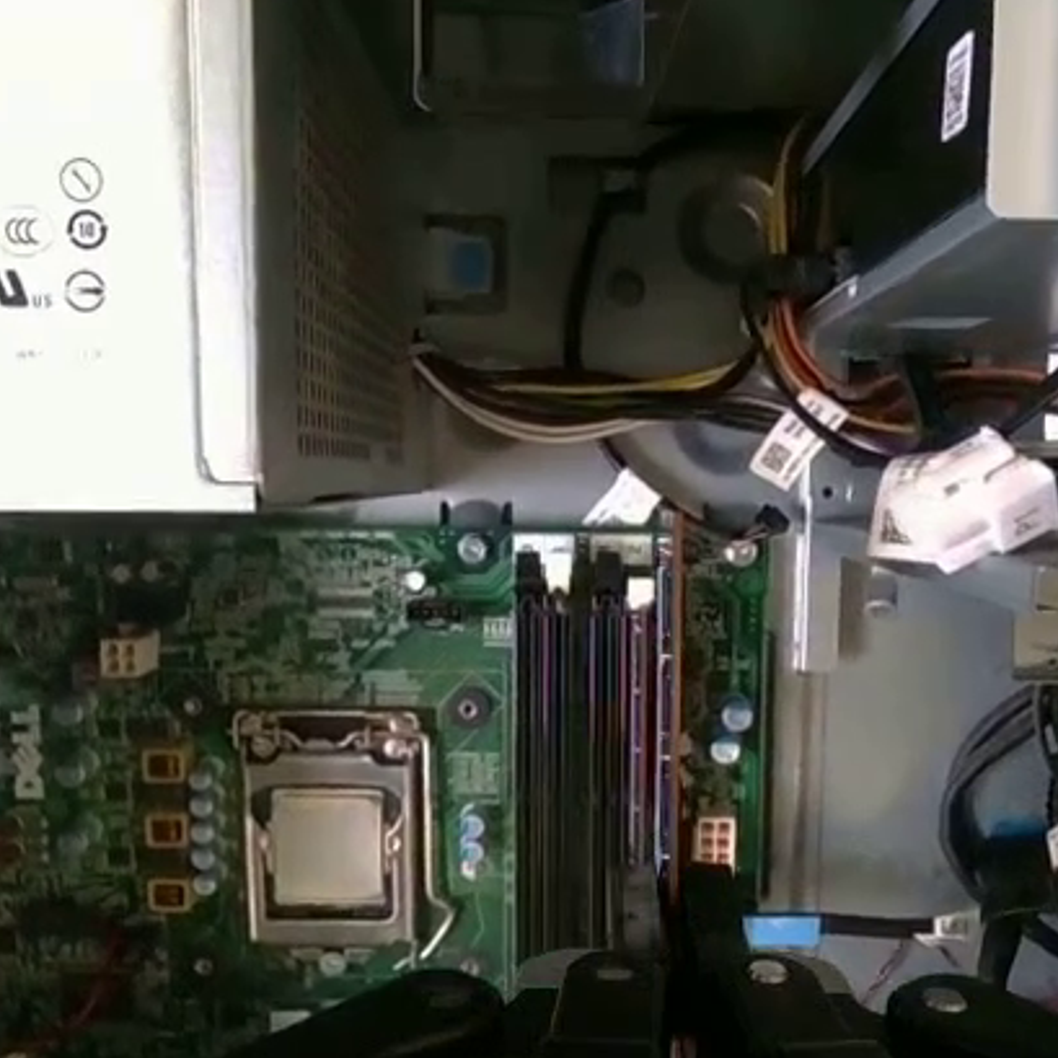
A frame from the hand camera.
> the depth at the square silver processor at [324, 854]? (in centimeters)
The camera is 28 cm from the square silver processor at [324, 854].
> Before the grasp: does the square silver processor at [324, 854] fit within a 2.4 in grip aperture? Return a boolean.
true
